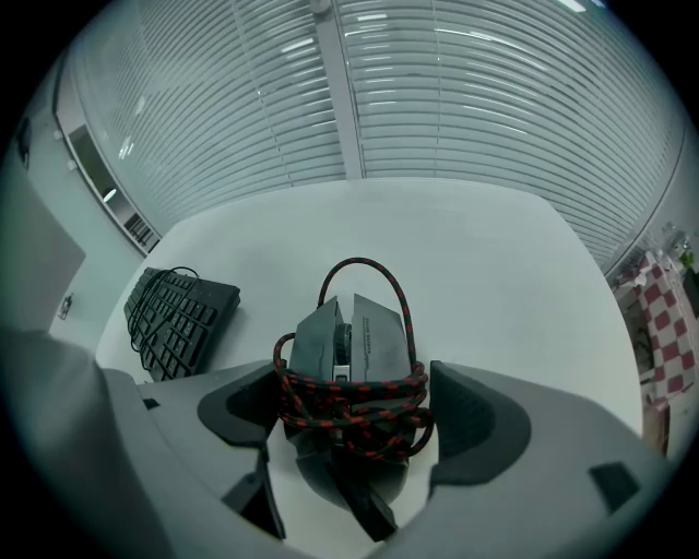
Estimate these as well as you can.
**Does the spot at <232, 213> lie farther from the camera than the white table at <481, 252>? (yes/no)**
yes

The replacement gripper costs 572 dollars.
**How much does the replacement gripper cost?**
The replacement gripper costs 572 dollars.

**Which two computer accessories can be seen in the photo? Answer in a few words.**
A mouse and a keyboard

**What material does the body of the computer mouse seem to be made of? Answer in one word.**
Plastic

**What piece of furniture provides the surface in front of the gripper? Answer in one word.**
Table

